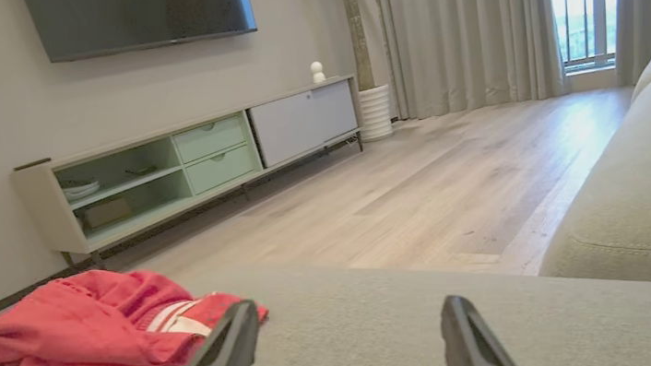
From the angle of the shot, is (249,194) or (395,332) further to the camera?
(249,194)

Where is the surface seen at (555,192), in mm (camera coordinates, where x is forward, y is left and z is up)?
(1562, -795, -30)

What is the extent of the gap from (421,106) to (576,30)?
1.24 meters

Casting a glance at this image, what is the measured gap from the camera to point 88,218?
2.06 meters

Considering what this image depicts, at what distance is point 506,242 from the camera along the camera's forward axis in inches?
49.94

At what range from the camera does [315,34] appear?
11.413ft

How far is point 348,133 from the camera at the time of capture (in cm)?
310.7

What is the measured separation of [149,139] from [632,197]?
195.2 cm

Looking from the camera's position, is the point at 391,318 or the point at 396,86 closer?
the point at 391,318

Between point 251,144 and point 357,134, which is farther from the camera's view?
point 357,134

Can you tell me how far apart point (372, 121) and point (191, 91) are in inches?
52.24

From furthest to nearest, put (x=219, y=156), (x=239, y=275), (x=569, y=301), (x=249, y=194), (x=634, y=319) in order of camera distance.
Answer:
(x=249, y=194)
(x=219, y=156)
(x=239, y=275)
(x=569, y=301)
(x=634, y=319)

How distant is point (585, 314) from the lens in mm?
279

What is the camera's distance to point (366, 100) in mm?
3395

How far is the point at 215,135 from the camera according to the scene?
7.664 feet

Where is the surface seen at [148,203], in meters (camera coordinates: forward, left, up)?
(2.304, 0.871, -0.105)

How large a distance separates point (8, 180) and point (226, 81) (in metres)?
1.29

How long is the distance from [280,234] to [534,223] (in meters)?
0.99

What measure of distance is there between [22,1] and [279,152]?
4.204 ft

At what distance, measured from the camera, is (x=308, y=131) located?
9.183 ft

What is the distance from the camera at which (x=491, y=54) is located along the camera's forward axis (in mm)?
3610

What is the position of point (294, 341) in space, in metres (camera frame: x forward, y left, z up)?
(0.334, 0.024, -0.121)

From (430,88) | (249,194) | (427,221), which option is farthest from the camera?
(430,88)
